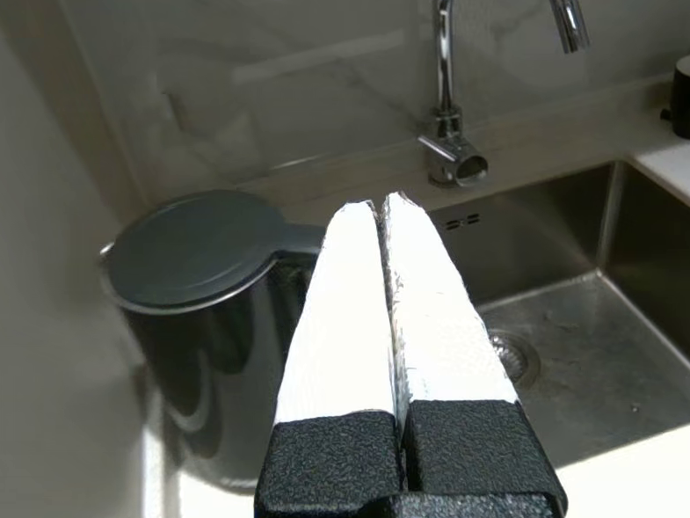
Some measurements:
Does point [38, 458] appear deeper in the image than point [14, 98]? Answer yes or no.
No.
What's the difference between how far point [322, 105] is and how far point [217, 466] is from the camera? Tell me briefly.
10.4 inches farther.
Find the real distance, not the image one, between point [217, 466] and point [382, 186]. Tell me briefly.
I get 17.8 inches.
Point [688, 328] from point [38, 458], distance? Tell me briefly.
Close to 31.2 inches.
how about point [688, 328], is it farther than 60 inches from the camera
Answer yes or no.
No.
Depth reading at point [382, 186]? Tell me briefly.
Estimated at 31.3 inches.
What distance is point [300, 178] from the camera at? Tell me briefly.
31.1 inches or so.
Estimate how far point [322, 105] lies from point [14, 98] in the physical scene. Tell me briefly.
15.6 inches
